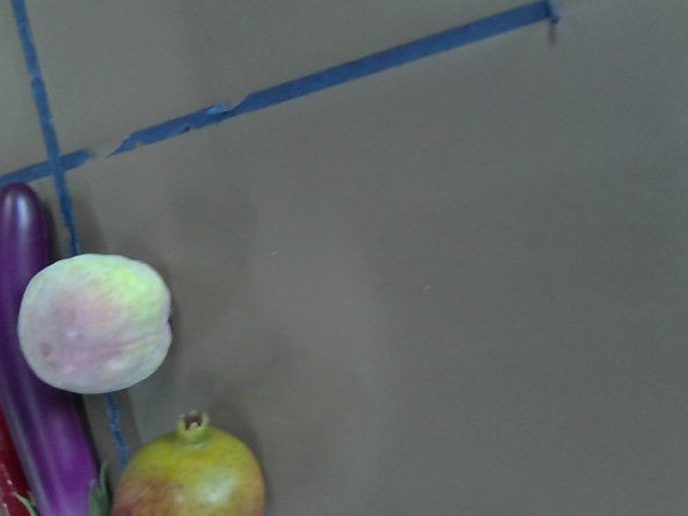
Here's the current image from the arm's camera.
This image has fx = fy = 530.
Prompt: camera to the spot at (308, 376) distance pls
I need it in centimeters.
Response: 30.4

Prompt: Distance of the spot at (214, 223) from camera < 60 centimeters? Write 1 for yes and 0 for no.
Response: 1

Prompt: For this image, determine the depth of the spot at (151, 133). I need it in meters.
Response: 0.322

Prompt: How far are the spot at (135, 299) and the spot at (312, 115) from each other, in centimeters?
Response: 13.8

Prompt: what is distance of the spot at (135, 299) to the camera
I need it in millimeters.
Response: 281

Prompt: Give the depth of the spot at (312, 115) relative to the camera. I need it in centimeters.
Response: 29.3

